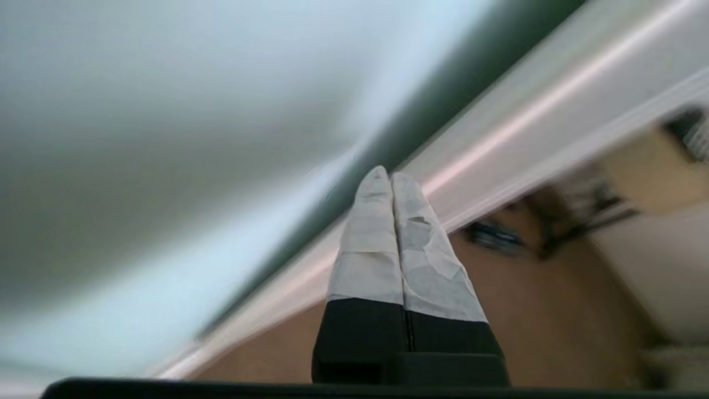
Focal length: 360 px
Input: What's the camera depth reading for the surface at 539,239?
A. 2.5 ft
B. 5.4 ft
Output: B
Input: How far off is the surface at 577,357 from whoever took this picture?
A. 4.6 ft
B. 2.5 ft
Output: A
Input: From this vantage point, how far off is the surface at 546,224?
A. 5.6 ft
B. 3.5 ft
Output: A
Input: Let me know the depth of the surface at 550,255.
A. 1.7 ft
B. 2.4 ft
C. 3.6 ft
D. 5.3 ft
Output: D
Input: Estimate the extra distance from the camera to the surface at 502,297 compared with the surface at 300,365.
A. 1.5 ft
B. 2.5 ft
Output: A
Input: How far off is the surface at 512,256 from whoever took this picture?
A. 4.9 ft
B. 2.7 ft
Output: A
